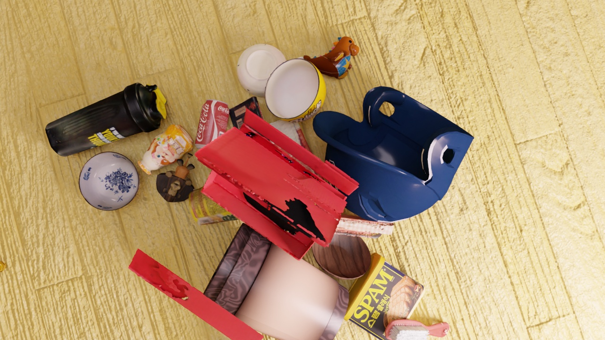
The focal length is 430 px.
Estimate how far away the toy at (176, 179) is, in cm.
83.5
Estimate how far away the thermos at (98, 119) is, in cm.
83.4
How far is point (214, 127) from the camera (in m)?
0.82
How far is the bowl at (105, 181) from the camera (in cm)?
84.4
